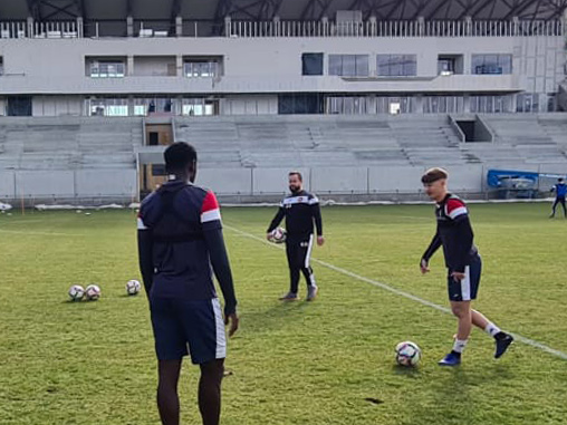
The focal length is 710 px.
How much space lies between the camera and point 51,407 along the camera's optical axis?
5.70 metres

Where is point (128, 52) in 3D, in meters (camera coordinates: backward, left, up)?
(-55.37, 12.40, 12.62)

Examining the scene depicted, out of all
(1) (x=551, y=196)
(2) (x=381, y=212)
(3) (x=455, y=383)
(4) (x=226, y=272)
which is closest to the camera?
(4) (x=226, y=272)

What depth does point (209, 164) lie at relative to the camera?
46.0 metres

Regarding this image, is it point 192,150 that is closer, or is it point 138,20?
point 192,150

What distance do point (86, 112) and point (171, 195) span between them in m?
53.7

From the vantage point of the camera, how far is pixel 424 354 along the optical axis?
7.95 metres

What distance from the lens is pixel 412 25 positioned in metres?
63.1

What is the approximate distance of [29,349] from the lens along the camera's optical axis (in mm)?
7651

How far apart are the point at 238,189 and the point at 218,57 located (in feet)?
55.0

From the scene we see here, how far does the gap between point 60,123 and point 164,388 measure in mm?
50592

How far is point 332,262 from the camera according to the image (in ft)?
51.5

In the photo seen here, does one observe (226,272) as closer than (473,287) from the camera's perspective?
Yes

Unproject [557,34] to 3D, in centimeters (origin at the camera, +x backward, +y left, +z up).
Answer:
(-6544, -2243, 1491)

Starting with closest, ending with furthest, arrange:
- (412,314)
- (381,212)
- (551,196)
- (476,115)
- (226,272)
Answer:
1. (226,272)
2. (412,314)
3. (381,212)
4. (551,196)
5. (476,115)

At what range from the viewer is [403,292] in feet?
38.7

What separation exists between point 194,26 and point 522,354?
181 feet

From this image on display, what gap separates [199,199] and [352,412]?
2.50 meters

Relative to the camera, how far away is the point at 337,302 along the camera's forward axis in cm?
1082

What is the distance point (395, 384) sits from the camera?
6769mm

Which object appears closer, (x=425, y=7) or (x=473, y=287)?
(x=473, y=287)

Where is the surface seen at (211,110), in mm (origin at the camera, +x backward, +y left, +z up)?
(-57310, 6052, 8155)

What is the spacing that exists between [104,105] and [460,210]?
51097mm
